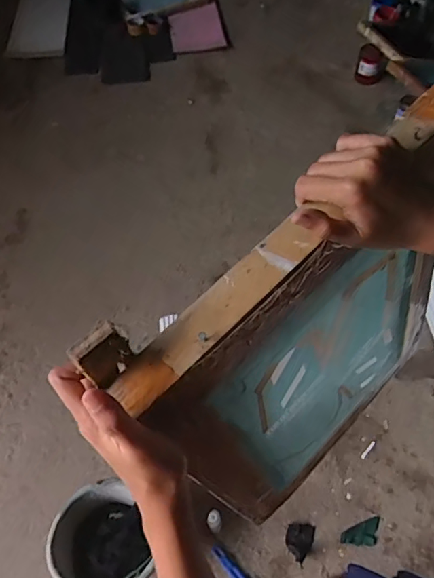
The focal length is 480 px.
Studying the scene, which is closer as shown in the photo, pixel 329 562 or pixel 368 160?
pixel 368 160

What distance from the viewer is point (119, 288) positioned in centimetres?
160.2

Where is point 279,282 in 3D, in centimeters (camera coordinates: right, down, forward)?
(4.3, -0.4, 33.2)

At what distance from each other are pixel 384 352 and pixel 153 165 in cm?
166.0

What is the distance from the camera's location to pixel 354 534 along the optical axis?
1.16 meters

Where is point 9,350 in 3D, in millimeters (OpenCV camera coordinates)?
(-614, 185, 1483)

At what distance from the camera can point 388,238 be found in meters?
0.34

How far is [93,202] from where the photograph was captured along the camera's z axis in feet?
5.45

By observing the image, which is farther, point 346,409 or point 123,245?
point 123,245

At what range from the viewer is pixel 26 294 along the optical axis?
61.83 inches

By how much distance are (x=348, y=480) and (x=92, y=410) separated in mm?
1143

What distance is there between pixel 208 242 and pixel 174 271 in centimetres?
16.9

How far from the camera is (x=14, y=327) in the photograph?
152.0 centimetres

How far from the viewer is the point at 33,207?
1.73 meters

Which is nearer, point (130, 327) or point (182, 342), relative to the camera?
point (182, 342)

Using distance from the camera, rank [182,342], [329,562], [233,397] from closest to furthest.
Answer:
[182,342] < [233,397] < [329,562]

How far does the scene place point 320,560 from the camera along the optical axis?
1.13 meters

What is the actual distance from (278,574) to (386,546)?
0.28 metres

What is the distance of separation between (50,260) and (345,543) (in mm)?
1215

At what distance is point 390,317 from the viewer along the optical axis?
0.56 m

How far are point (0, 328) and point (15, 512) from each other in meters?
0.54

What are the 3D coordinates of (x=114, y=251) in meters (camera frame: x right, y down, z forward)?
(-0.335, -0.122, 1.636)

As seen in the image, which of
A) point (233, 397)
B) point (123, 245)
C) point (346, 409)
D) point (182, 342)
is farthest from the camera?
point (123, 245)
